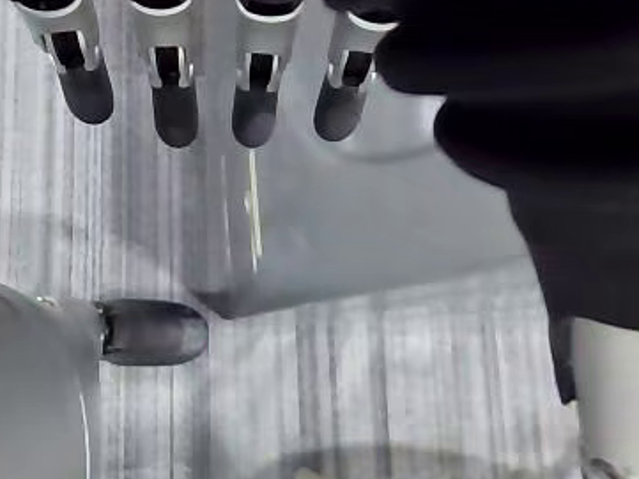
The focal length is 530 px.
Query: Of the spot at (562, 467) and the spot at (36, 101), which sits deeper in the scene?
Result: the spot at (562, 467)
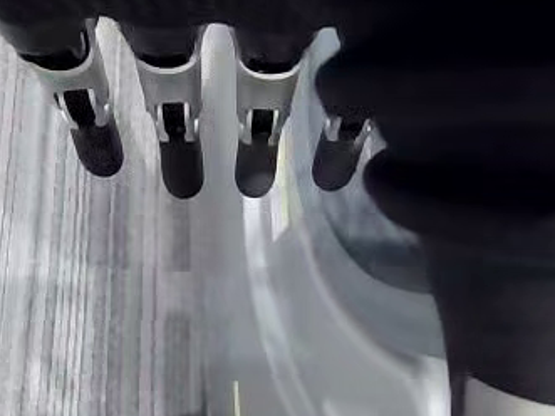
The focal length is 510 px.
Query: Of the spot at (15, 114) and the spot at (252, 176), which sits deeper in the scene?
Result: the spot at (15, 114)
